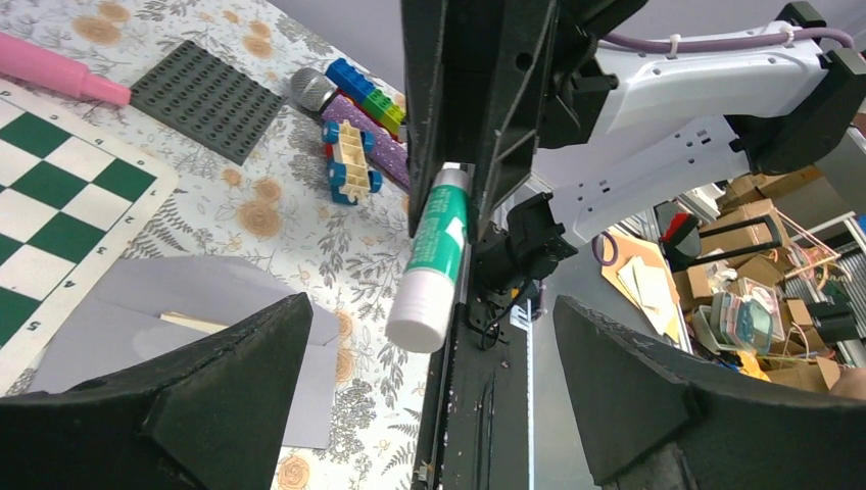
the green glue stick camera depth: 13.7cm
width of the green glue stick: 1.7cm
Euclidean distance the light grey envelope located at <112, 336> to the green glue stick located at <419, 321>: 32.2cm
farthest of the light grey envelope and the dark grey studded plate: The dark grey studded plate
